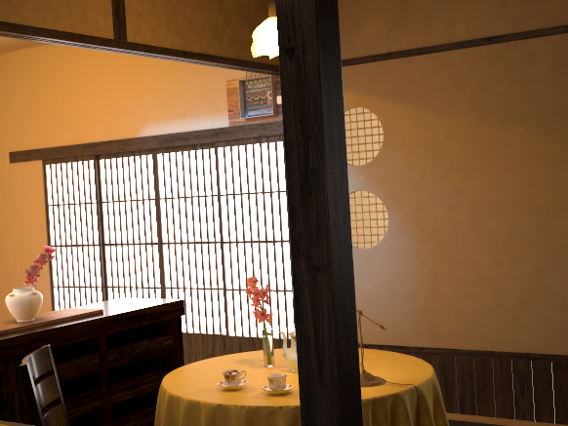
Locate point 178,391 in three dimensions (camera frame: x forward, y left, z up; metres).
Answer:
(3.93, 0.48, -0.82)

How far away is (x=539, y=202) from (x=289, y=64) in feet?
13.0

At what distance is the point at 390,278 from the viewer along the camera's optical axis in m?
6.16

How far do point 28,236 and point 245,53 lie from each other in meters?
3.30

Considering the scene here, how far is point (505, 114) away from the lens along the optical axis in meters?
5.68

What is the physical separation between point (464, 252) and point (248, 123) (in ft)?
6.39

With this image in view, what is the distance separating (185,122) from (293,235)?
5.15m

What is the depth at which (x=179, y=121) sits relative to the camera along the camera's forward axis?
7.06 meters

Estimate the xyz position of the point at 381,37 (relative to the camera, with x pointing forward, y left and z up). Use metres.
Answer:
(6.09, -0.68, 1.23)

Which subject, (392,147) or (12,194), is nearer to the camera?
(392,147)

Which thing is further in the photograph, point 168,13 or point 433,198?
point 433,198

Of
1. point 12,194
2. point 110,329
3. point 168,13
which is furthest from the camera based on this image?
point 12,194

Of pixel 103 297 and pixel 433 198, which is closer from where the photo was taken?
pixel 433 198

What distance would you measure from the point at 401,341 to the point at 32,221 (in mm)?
3804

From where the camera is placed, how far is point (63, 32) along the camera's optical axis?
14.7ft

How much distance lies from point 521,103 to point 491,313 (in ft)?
4.52

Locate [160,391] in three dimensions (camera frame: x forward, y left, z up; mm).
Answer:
(4133, 593, -857)

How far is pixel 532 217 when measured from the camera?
5.63 m

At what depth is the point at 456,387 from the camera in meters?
5.95

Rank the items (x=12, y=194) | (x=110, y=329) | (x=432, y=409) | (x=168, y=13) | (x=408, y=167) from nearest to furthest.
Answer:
(x=432, y=409) < (x=110, y=329) < (x=168, y=13) < (x=408, y=167) < (x=12, y=194)

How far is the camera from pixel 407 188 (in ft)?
19.9

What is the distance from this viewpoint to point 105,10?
4.77 metres

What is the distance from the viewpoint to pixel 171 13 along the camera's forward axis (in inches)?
208
